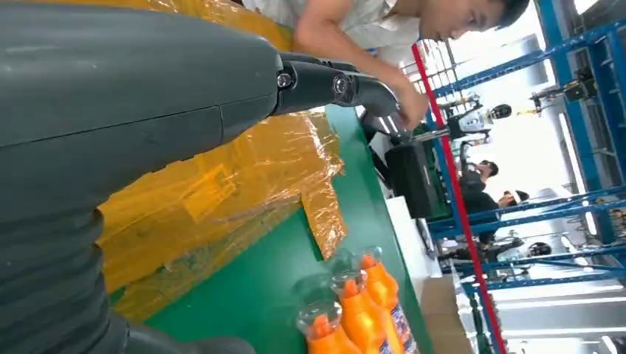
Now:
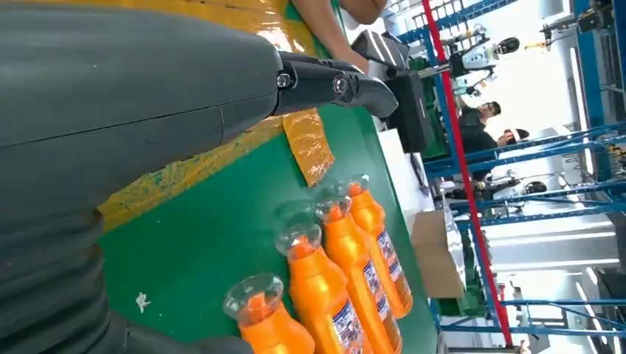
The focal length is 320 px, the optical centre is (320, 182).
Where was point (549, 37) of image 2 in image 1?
[539, 104]
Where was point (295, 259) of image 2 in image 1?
[315, 339]
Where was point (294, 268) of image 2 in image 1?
[314, 349]
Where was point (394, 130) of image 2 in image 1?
[401, 197]
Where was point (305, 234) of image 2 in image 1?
[326, 312]
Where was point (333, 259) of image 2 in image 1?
[351, 337]
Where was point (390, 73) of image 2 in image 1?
[393, 141]
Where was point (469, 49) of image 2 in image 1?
[465, 114]
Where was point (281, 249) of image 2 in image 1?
[301, 328]
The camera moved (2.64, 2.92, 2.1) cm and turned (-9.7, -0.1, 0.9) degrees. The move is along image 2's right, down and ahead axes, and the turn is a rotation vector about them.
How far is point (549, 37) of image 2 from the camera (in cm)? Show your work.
In image 1: (539, 104)
Lens distortion: small
Without the rotation = (539, 104) rotated by (9.7, 0.1, -0.9) degrees = (551, 40)
Parallax in y = 40 - 37 = 3 px, too small to triangulate
Estimated depth ≈ 222.1 cm
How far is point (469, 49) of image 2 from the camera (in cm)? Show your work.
In image 1: (465, 114)
Lens distortion: small
Without the rotation = (465, 114) rotated by (9.7, 0.1, -0.9) degrees = (472, 52)
Parallax in x = 472 - 469 = 3 px, too small to triangulate
Estimated depth ≈ 228.6 cm
